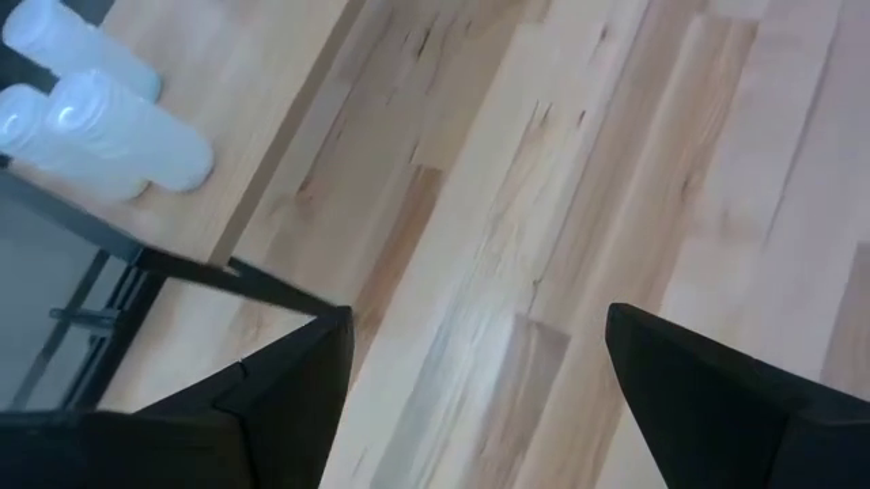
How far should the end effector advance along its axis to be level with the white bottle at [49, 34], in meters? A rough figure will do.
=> 0.14 meters.
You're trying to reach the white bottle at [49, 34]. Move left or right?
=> Left.
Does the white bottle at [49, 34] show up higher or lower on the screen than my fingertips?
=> Higher.
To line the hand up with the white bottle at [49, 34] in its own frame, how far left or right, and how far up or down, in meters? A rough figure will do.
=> Left 0.20 meters and up 0.08 meters.
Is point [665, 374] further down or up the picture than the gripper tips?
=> Down.
